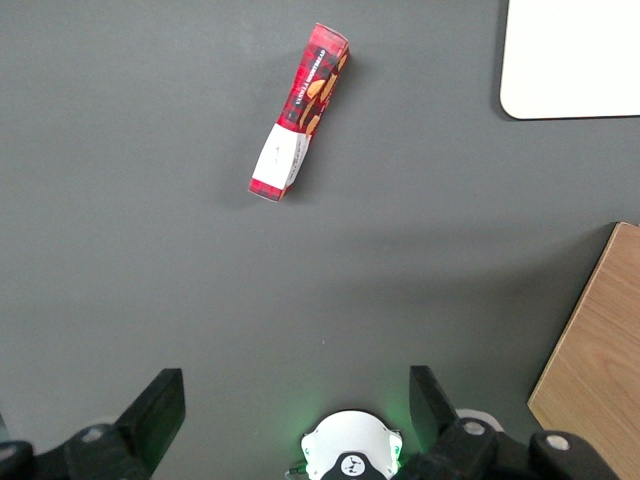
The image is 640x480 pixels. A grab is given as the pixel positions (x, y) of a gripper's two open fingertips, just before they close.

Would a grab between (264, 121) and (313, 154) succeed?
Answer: Yes

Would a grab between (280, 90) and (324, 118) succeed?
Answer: Yes

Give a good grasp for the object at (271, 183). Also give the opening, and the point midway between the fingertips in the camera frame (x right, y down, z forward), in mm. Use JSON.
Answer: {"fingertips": [[271, 109], [319, 130]], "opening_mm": 67, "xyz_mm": [-35, -162, 500]}

